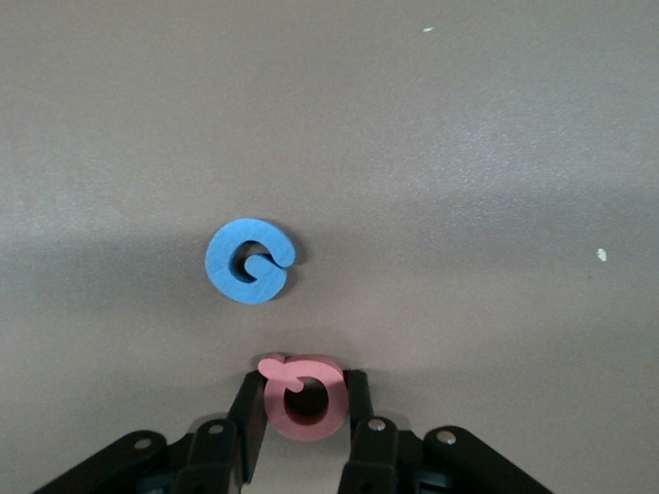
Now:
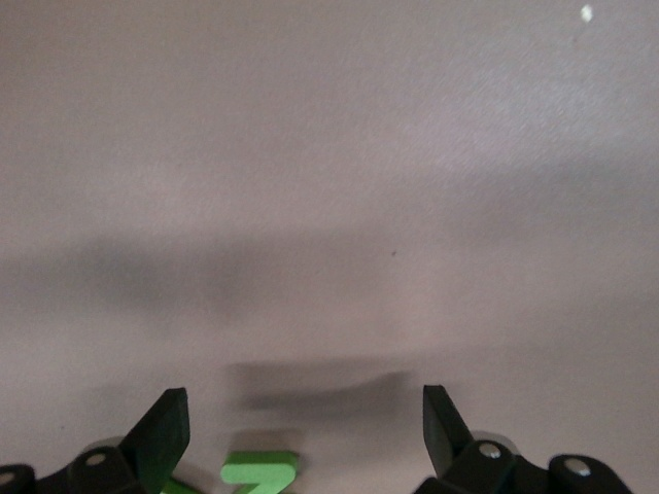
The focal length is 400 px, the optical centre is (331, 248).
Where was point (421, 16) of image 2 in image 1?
[448, 245]
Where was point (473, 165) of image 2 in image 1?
[486, 385]
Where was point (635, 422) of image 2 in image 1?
out of view
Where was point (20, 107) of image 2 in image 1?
[39, 291]
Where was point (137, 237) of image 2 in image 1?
[147, 427]
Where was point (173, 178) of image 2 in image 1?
[190, 374]
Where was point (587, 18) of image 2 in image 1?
[600, 260]
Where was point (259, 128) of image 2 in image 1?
[282, 334]
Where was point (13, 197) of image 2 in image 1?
[20, 378]
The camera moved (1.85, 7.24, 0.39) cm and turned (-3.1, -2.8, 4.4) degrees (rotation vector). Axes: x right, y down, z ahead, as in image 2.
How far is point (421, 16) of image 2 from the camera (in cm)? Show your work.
In image 1: (448, 245)
Lens distortion: small
Corrected for the turn = (448, 245) rotated by (3.1, 2.8, -4.4) degrees = (468, 213)
Disparity in y = 213 - 16 = 197 px
Pixels from centre = 213 - 248 = -35 px
Depth = (focal length * move down - pixels from centre * move ahead) / disparity = (400 * 7.24 - (-35) * 0.39) / 197 = (2896 - (-13.65)) / 197 = 2909.65 / 197 = 14.8 cm
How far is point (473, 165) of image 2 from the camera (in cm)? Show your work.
In image 1: (486, 385)
Lens distortion: small
Corrected for the turn = (486, 385) rotated by (3.1, 2.8, -4.4) degrees = (516, 351)
Disparity in y = 351 - 165 = 186 px
Pixels from centre = 351 - 248 = 103 px
Depth = (focal length * move down - pixels from centre * move ahead) / disparity = (400 * 7.24 - 103 * 0.39) / 186 = (2896 - 40.17) / 186 = 2855.83 / 186 = 15.4 cm
